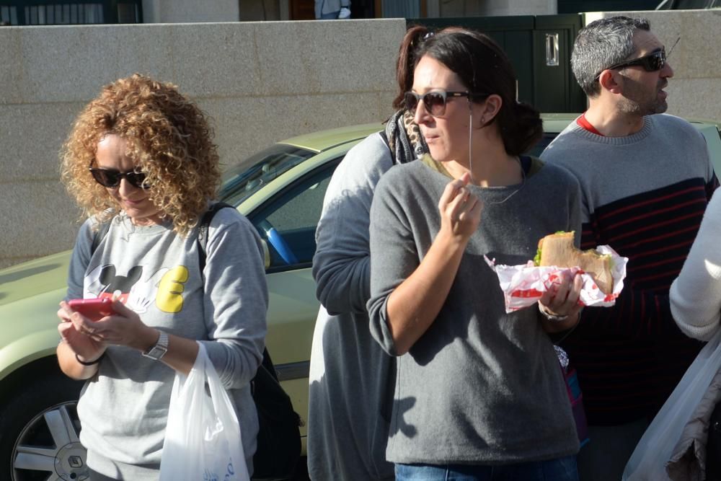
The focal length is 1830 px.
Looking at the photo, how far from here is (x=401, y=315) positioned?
3.93 meters

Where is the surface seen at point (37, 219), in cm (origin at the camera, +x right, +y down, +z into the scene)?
(-275, -18, 1560)

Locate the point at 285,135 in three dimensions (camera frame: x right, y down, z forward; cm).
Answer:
(-66, -93, 1618)

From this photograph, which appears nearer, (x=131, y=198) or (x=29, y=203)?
(x=131, y=198)

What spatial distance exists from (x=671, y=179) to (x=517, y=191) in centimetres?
130

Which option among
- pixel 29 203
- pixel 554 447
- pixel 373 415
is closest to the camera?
pixel 554 447

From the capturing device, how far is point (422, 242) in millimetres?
4056

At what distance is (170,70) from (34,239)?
1847 millimetres

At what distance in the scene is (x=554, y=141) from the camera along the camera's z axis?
18.2 ft

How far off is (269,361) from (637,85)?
136 cm

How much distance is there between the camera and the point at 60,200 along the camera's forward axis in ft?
51.4

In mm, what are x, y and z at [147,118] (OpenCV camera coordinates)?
(-539, -308, 4632)

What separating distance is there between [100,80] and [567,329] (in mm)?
11857

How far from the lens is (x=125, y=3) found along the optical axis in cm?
2285

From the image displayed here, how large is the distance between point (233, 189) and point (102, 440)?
464cm

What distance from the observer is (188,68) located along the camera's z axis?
15.8 meters

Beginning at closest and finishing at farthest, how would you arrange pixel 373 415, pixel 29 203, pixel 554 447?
1. pixel 554 447
2. pixel 373 415
3. pixel 29 203

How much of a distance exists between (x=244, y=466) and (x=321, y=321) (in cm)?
71

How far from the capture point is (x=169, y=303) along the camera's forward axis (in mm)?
4556

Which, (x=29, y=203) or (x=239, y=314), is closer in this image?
(x=239, y=314)

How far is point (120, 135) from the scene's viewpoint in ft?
15.3

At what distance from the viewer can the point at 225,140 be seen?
52.3 feet

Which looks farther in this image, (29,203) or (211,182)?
(29,203)
